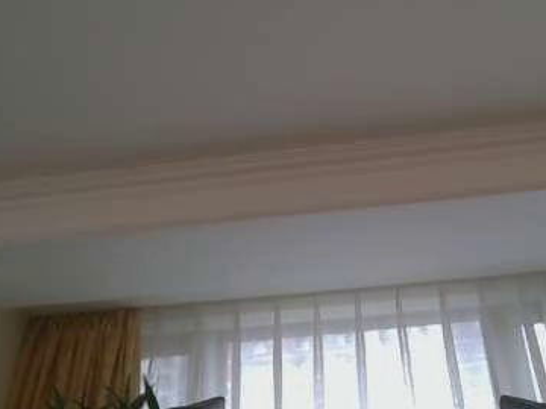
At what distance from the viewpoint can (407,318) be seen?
2603 mm

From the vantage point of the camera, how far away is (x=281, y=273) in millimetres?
2410

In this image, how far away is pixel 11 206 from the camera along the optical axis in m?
2.145

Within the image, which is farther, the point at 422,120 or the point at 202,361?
the point at 202,361

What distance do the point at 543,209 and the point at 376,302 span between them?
3.088 feet

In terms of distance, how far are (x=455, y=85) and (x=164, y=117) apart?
2.916 feet

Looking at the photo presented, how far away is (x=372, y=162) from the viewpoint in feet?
6.473

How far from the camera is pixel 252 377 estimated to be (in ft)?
8.507

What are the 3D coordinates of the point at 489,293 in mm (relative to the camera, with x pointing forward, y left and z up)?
(2605, -980, -398)

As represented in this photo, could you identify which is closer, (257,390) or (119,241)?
(119,241)

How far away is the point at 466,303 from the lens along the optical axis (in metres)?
2.596

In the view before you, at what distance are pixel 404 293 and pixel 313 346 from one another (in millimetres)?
481

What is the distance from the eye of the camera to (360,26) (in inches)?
63.15

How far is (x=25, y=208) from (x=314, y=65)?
111.9 centimetres

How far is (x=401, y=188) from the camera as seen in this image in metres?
1.924

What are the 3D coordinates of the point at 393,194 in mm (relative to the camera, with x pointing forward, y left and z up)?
(1920, -391, 32)

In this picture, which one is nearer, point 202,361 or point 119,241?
point 119,241

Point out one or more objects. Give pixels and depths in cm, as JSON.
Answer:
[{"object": "ceiling", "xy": [354, 246], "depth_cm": 218.8}]
